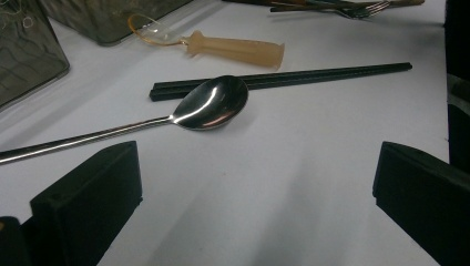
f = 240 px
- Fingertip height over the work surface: 1.3 inches
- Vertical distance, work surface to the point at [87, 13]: 1.0 inches
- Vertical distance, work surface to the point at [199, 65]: 0.0 inches
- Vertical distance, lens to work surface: 5.0 inches
